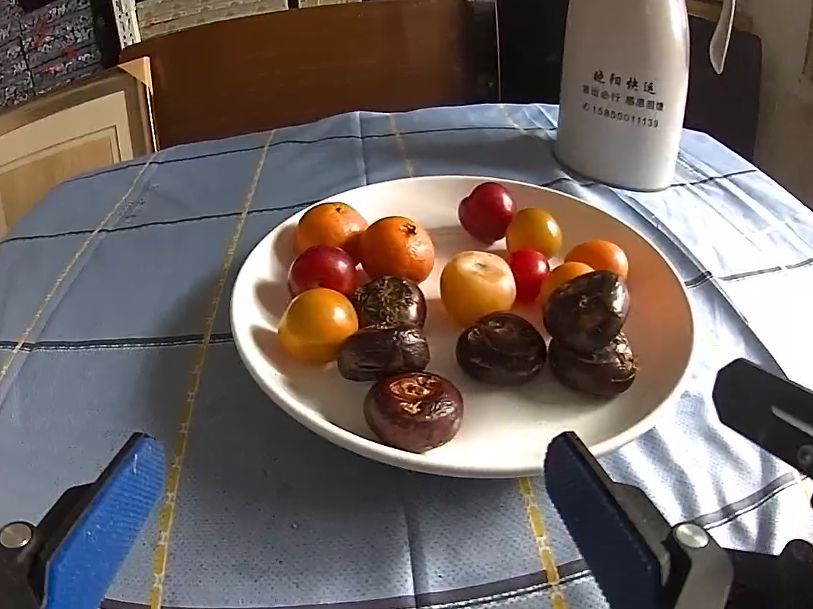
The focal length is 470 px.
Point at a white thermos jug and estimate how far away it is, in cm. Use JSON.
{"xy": [627, 19], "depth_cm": 31.1}
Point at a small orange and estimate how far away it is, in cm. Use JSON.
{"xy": [395, 245], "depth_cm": 25.5}
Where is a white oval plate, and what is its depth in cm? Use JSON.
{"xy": [509, 426], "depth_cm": 19.5}
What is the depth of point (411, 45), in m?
1.021
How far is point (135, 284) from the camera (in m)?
0.328
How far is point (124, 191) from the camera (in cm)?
48.0
